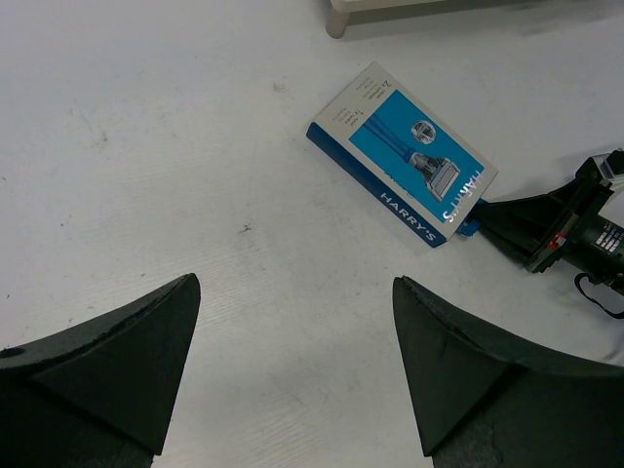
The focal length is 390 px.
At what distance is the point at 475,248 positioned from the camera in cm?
43.5

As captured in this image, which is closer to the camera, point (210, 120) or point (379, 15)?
point (210, 120)

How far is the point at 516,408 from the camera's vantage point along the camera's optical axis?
6.2 centimetres

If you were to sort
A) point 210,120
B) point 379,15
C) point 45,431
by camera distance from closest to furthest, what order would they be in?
point 45,431
point 210,120
point 379,15

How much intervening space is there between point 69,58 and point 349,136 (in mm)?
303

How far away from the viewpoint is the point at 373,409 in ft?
1.213

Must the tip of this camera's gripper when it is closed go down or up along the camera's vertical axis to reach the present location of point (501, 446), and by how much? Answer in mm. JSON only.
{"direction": "down", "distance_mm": 21}

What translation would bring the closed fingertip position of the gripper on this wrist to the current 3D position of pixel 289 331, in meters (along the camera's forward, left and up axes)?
(0.223, 0.015, -0.074)

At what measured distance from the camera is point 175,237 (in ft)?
1.223

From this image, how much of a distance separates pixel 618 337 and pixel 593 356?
0.146ft

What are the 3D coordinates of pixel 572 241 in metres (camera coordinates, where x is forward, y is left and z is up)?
(0.369, -0.256, -0.003)

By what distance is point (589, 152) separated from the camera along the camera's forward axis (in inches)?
19.84

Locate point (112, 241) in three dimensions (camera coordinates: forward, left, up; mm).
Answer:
(360, 187, -3)

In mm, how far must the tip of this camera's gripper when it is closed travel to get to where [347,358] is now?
252

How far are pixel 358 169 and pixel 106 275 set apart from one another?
10.51 inches

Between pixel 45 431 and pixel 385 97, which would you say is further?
pixel 385 97

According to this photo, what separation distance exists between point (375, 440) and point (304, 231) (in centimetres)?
21.4

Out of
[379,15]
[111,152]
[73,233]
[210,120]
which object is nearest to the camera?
[73,233]

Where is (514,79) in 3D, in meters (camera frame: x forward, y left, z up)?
(0.510, -0.275, 0.213)

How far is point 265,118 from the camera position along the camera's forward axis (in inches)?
16.65

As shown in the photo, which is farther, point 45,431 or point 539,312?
point 539,312

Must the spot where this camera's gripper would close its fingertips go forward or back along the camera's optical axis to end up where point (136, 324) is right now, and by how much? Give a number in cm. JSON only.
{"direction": "back", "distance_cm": 5.4}

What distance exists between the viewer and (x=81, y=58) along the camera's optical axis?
0.398 m

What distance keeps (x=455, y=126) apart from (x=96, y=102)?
0.408 m

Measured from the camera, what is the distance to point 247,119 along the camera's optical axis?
0.419 metres

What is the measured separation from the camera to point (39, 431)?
6.2 centimetres
